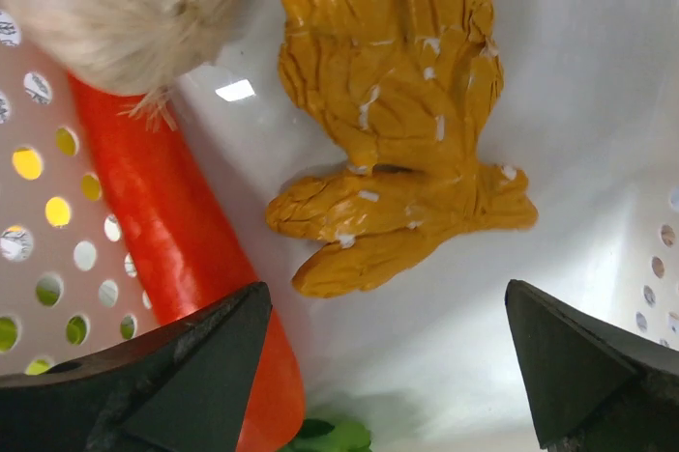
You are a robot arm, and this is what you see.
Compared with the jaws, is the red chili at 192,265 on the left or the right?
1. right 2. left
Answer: 2.
